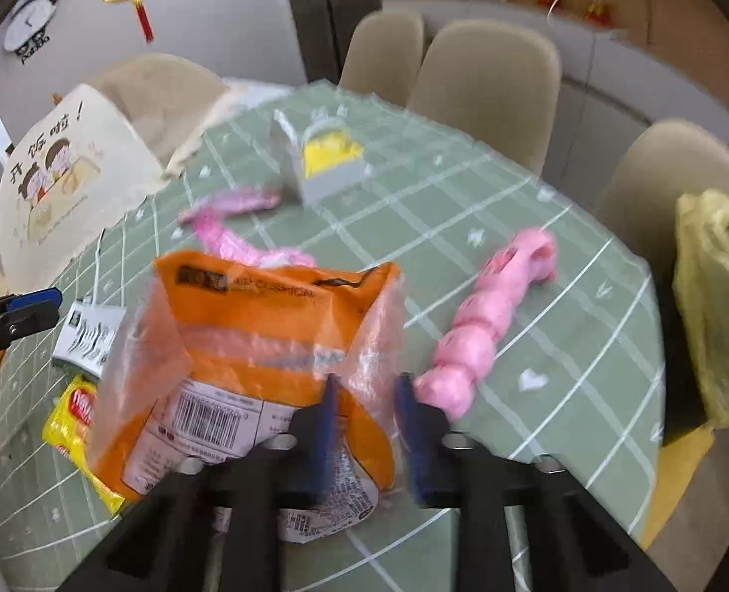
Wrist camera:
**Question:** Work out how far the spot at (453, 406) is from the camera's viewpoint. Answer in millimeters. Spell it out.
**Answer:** One hundred twenty-seven millimetres.

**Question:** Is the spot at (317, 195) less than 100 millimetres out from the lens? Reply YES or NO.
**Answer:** NO.

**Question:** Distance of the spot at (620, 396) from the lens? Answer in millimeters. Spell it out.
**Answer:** One hundred thirty-one millimetres.

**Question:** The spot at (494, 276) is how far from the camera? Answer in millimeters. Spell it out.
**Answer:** One hundred fifty-eight millimetres.

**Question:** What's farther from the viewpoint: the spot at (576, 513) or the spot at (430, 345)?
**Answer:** The spot at (430, 345).

